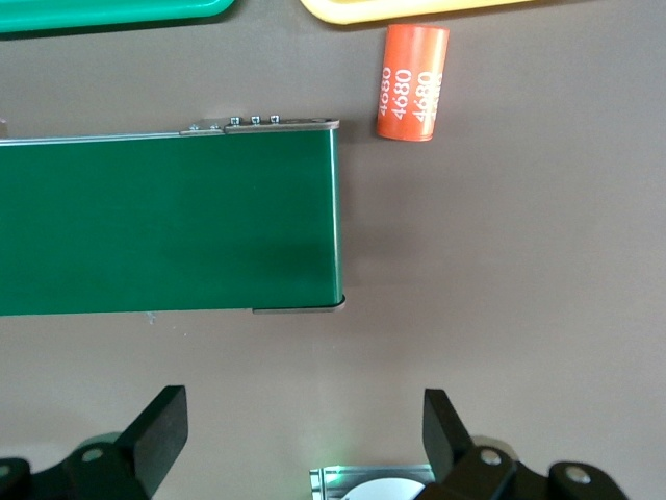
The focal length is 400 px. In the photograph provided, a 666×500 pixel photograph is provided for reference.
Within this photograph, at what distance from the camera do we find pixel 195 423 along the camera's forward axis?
0.521 meters

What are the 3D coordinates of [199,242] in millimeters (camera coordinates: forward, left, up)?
(325, 110, 8)

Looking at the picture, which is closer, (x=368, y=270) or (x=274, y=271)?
(x=274, y=271)

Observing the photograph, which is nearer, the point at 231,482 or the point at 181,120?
the point at 181,120

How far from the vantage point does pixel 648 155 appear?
362mm

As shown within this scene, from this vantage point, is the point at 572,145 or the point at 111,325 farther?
the point at 111,325

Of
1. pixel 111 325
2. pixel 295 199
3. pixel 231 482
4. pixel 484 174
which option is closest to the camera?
pixel 295 199

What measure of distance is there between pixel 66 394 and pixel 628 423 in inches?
28.27

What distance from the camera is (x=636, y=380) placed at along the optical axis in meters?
0.484

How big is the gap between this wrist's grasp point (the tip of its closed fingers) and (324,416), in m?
0.381

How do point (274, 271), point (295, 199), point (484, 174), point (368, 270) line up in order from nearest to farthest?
point (295, 199)
point (274, 271)
point (484, 174)
point (368, 270)

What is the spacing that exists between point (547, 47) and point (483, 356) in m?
0.323

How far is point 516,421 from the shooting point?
1.698ft

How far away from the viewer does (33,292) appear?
34.4 centimetres

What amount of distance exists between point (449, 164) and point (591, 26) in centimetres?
14.9

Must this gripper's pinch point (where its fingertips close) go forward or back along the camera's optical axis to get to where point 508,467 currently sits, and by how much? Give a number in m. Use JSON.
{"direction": "back", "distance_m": 0.064}

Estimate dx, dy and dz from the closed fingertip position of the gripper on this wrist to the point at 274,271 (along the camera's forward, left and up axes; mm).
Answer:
(175, 41, 43)

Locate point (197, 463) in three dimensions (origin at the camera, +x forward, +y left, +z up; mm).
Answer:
(558, 193, -295)

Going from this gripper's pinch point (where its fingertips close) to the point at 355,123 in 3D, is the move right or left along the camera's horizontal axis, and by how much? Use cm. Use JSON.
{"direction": "right", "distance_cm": 2.8}

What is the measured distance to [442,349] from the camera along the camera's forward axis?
464 millimetres

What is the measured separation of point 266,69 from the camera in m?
0.332

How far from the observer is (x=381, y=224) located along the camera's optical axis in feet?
1.293

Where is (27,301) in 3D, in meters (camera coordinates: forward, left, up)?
(0.348, 0.269, -0.044)

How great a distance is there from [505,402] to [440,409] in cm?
43.6

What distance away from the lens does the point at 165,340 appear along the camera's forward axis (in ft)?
1.508

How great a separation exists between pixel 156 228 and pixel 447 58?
0.273 metres

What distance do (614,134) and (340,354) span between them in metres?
0.348
